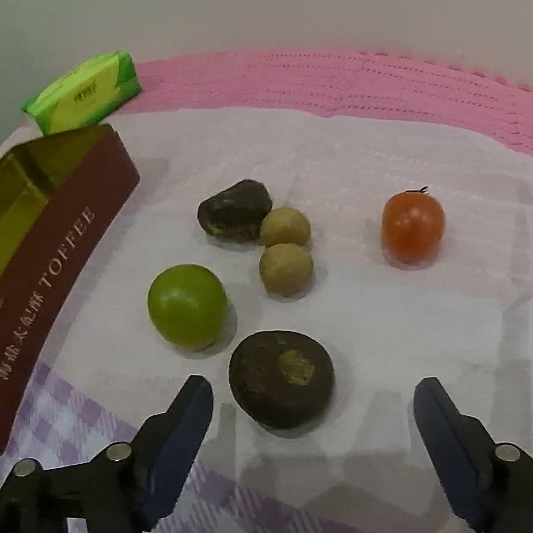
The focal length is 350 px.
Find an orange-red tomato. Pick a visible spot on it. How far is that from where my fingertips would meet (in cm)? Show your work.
Where the fingertips would meet: pixel (315, 387), depth ≈ 12.9 cm
Orange-red tomato: pixel (412, 226), depth ≈ 15.5 cm
Forward = object depth − fingertip depth = 15.5 − 12.9 = 2.6 cm
Right of the fingertips ≈ 4.5 cm
Down from the fingertips ≈ -6.6 cm
Total distance = √(forward² + right² + down²) = √(2.6² + 4.5² + (-6.6)²) = 8.4 cm
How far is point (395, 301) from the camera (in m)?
0.162
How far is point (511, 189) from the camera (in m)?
0.189
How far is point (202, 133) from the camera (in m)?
0.258
